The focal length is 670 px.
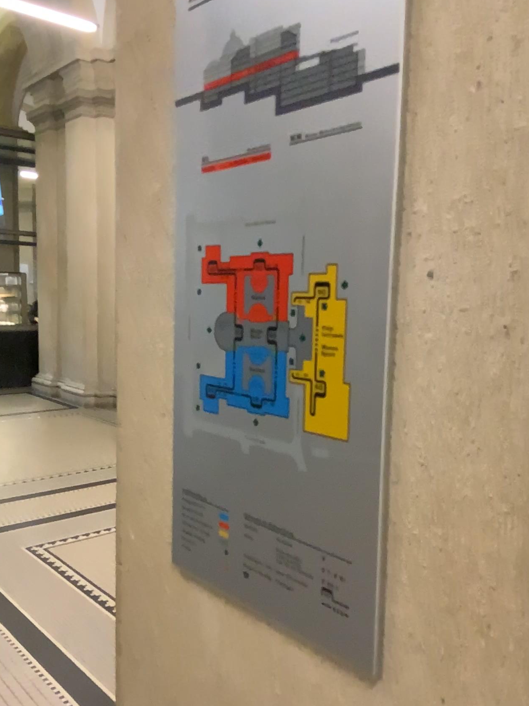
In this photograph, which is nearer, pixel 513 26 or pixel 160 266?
pixel 513 26

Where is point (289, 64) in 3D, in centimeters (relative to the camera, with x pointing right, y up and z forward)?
(3, 36, 84)

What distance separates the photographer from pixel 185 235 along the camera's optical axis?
1015 millimetres

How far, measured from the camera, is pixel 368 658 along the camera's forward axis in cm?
78

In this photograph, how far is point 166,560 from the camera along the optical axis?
3.66 feet

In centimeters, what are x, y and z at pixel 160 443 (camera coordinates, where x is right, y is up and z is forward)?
(-18, -15, 111)

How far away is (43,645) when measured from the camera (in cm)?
297

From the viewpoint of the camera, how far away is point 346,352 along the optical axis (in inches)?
30.8

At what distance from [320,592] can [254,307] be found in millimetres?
376

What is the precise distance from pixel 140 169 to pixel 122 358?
0.34 metres

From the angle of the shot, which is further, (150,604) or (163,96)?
(150,604)

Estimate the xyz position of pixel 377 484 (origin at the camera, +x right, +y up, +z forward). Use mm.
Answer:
(128, -150, 756)

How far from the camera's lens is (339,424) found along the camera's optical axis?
80 cm

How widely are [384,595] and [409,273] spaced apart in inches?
14.5

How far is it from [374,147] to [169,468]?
24.0 inches

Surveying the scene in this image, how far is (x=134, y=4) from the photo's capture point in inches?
44.5

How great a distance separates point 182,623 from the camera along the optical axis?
1094mm

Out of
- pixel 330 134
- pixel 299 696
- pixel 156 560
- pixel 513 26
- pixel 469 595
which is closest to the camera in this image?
pixel 513 26

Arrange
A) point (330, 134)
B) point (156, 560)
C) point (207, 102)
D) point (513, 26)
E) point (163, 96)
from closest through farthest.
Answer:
point (513, 26)
point (330, 134)
point (207, 102)
point (163, 96)
point (156, 560)

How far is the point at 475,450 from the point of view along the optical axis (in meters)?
0.67

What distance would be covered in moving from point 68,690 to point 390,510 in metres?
2.41

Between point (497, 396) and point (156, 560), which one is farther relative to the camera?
point (156, 560)

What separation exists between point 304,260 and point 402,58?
248 millimetres
